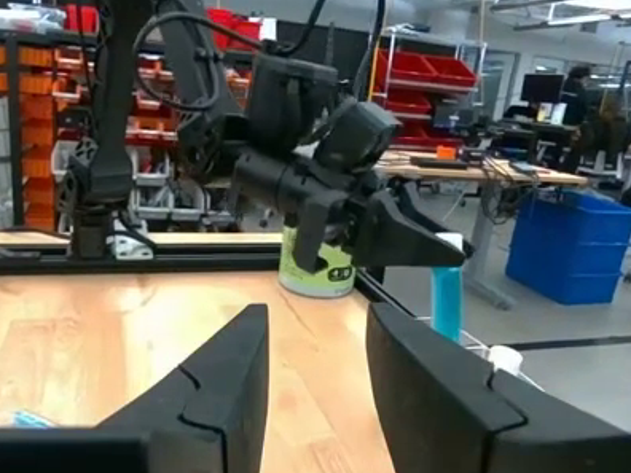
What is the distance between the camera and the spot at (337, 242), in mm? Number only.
384
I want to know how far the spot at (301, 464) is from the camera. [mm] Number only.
393
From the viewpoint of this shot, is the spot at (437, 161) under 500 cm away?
Yes.
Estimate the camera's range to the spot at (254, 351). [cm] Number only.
8.0
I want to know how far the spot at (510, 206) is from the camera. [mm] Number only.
3304
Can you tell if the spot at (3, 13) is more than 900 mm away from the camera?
Yes.
